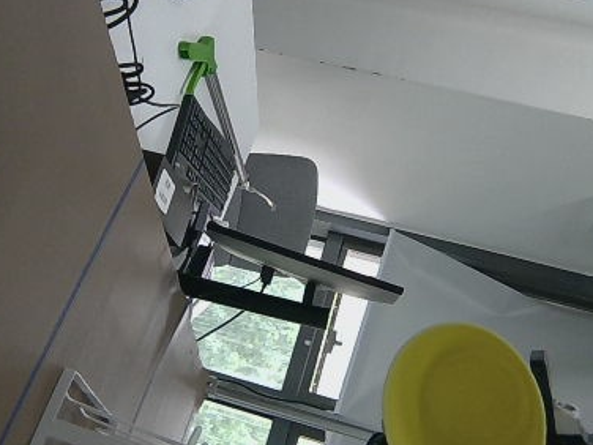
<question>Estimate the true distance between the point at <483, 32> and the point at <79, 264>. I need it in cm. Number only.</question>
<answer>205.1</answer>
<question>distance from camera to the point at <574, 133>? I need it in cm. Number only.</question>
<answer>241.0</answer>
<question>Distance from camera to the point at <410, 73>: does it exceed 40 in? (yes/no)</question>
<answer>Yes</answer>
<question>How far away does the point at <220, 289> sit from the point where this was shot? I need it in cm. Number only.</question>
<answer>137.2</answer>
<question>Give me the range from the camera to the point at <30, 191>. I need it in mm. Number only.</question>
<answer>643</answer>
